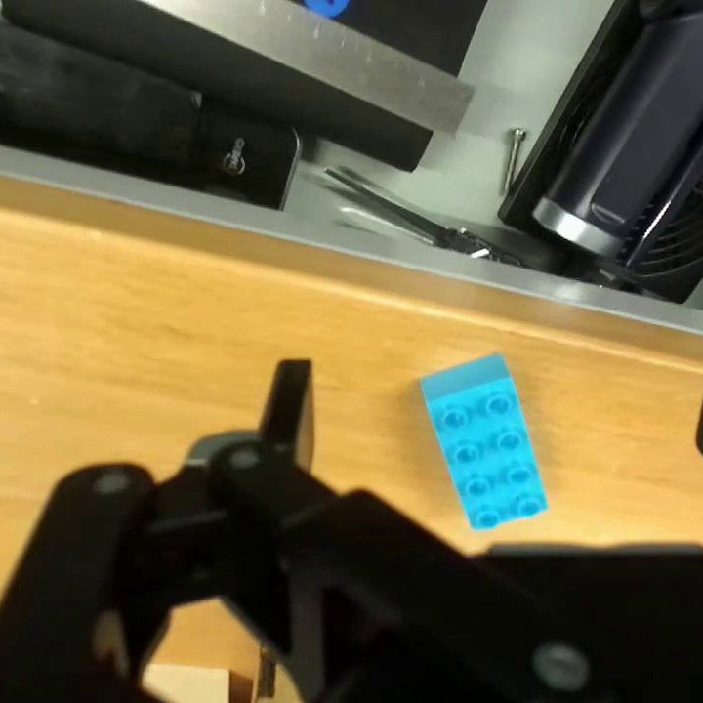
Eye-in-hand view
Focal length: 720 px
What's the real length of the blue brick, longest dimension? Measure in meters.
0.068
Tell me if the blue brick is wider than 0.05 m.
no
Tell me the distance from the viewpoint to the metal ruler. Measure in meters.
0.335
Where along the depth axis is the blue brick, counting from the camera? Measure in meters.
0.276
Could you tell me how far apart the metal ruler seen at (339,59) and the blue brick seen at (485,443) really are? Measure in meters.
0.192
